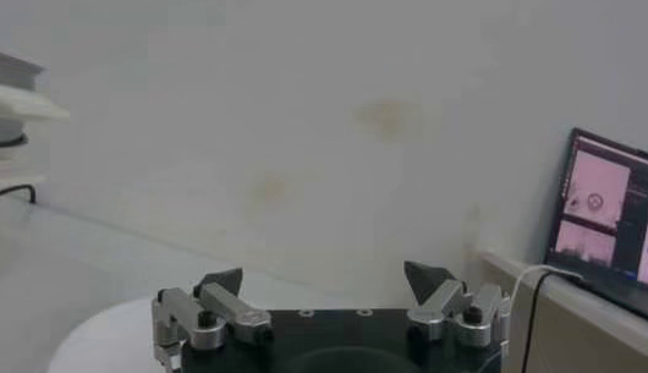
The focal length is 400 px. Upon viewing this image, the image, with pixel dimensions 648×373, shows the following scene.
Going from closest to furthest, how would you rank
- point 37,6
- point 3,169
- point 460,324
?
point 460,324
point 3,169
point 37,6

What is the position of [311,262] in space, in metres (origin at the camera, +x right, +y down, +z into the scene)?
(-0.023, 0.131, 0.704)

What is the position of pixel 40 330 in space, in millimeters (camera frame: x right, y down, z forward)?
(-254, 129, 349)

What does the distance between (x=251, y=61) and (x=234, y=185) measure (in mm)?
205

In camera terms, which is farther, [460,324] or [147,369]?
[147,369]

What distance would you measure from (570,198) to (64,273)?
0.785 m

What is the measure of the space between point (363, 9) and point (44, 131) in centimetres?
56.2

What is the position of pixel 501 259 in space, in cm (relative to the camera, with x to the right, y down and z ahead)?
(29.0, 12.0, 67.0)

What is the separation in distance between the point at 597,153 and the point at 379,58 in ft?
1.413

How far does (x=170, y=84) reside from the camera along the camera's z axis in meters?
0.649

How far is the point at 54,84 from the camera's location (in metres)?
0.632

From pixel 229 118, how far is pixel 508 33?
0.498 meters

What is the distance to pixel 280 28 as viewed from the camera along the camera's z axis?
652mm

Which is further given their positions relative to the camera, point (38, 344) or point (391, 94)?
point (391, 94)

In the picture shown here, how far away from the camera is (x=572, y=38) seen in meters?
0.715

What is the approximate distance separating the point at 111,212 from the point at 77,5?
1.117ft

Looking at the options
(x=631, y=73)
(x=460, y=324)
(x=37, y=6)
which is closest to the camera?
(x=460, y=324)

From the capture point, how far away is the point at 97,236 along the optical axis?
594 mm

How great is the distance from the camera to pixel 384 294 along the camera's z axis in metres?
0.727

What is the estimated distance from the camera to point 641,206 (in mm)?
744

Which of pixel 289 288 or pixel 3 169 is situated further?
pixel 289 288

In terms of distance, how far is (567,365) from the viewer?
48.3cm

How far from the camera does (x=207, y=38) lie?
0.643 meters
